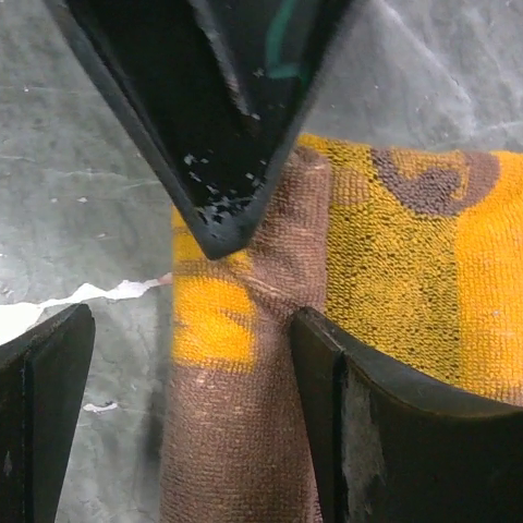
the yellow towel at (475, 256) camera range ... 15.3 cm
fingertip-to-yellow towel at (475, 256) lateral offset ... 9.2 cm to the right
